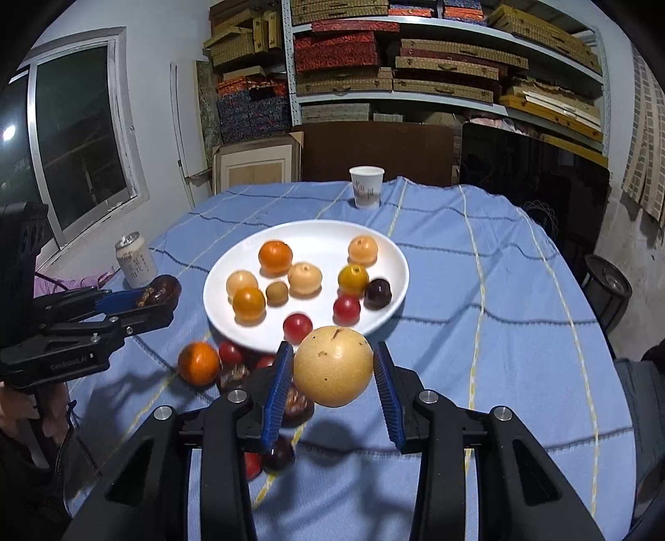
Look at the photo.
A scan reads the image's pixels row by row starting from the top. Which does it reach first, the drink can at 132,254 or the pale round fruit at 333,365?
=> the drink can
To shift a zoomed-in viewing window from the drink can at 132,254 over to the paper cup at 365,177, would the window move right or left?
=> right
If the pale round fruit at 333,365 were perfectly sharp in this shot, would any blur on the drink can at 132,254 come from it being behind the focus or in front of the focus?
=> behind the focus
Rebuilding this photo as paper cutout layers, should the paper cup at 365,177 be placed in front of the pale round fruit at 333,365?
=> no
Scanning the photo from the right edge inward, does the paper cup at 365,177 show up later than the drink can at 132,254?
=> no
